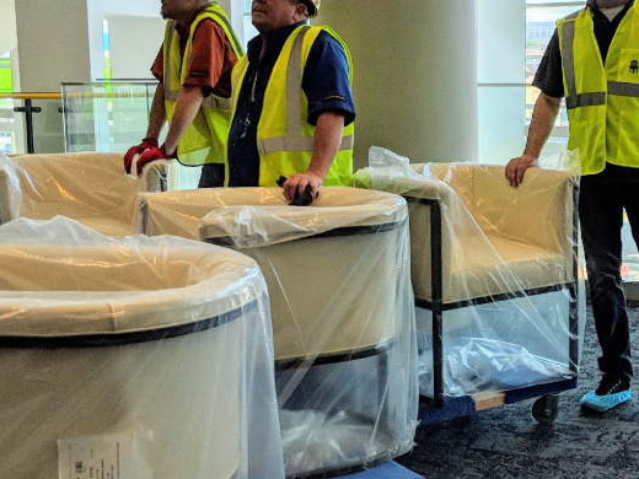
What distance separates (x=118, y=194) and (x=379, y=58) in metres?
1.09

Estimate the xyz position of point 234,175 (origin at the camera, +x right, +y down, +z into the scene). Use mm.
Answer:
(-229, -181, 2627)

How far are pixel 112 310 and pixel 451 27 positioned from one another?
8.77 ft

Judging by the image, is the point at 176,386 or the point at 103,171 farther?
the point at 103,171

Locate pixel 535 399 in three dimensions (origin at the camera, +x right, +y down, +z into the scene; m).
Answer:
(0.67, 0.50, 2.86)

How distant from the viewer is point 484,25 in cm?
1042

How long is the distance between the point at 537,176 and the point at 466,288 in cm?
47

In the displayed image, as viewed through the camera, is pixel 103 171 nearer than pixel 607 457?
No

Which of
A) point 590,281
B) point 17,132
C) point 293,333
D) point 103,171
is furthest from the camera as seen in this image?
point 17,132

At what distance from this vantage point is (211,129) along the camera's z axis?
3.25m

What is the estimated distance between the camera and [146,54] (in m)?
7.98

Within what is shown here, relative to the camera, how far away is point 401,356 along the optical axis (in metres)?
2.15

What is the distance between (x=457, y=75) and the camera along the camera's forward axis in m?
3.68

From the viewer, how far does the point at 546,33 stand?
10563 mm

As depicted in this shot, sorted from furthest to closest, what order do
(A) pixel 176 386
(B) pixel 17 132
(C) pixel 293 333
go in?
(B) pixel 17 132 → (C) pixel 293 333 → (A) pixel 176 386

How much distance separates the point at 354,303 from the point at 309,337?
0.12 meters

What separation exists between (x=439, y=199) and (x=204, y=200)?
2.06 feet

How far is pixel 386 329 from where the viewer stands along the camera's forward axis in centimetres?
208

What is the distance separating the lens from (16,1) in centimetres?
712

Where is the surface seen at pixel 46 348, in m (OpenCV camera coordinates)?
(-0.33, 0.13, 1.23)

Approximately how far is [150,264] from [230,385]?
32cm

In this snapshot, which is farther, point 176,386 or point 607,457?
point 607,457

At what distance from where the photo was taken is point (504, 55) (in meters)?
10.6
